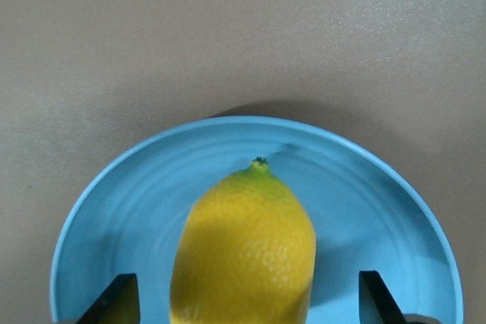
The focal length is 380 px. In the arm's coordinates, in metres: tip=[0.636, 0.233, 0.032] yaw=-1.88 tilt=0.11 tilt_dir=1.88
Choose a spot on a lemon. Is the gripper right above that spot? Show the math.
Lemon: at (243, 266)
Spot straight below the gripper: (249, 277)
Error right in the picture ≈ 0.003 m
Error up in the picture ≈ 0.020 m
Picture right, in the arm's axes = (cos(yaw), sin(yaw)) = (cos(-1.88), sin(-1.88)) = (-0.304, -0.953)
Picture up, in the arm's axes = (-sin(yaw), cos(yaw)) = (0.953, -0.304)
Move = error right × picture right + error up × picture up = 0.003 × (-0.304, -0.953) + 0.020 × (0.953, -0.304) = (0.018, -0.009) m
New position = tip + move = (0.636, 0.233) + (0.018, -0.009) = (0.654, 0.224) m
Distance to move = √(0.018² + (-0.009)²) = 0.02012 m
Lined up (within 0.02 m)? 0.02012 ≥ 0.02, so no
